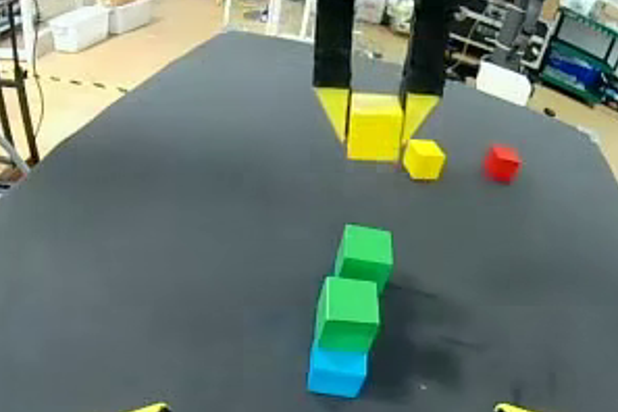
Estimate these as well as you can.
What's the grasp width for the green cube seen at x=350, y=304?
[A] 0.008m [B] 0.016m [C] 0.033m [D] 0.068m
[C] 0.033m
width of the yellow cube seen at x=373, y=115?
[A] 0.017m [B] 0.029m [C] 0.010m
[B] 0.029m
How long is the yellow cube seen at x=373, y=115, as best you can tell?
[A] 0.075m [B] 0.022m [C] 0.012m [D] 0.041m
[D] 0.041m
Please identify which of the blue cube seen at x=338, y=375 and the red cube seen at x=504, y=163 is nearest the camera.
[A] the red cube [B] the blue cube
[B] the blue cube
